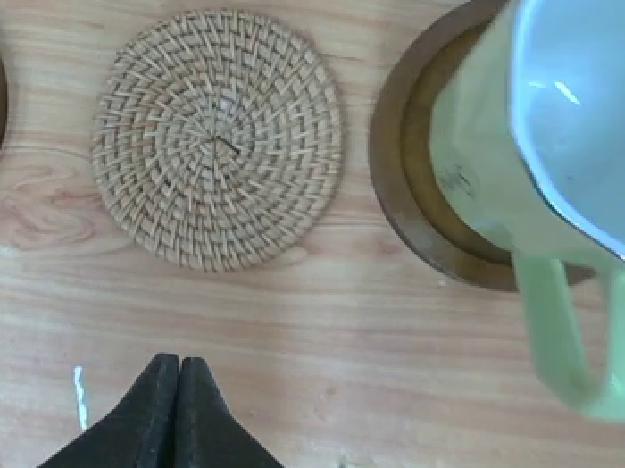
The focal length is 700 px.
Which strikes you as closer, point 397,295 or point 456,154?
point 456,154

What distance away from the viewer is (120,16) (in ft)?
0.881

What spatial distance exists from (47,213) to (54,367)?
6.2 centimetres

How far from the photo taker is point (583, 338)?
0.278 metres

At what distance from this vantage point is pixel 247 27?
10.48 inches

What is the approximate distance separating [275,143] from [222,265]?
0.050 metres

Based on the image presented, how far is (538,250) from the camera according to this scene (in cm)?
20.2

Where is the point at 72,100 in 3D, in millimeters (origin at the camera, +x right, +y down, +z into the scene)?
(-94, -53, 267)

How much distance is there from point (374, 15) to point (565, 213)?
148mm

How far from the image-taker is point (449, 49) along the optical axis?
0.874ft

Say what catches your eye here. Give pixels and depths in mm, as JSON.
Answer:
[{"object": "woven coaster", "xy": [215, 138], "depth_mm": 264}]

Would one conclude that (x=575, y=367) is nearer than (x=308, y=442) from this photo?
Yes

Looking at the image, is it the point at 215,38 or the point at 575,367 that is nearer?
the point at 575,367

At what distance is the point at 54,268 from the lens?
266 mm

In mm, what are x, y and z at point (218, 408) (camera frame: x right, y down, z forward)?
(-15, 28, 108)

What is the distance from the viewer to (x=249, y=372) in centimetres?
27.0

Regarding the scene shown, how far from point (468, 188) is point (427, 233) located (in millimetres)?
61

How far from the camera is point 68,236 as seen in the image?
267 millimetres
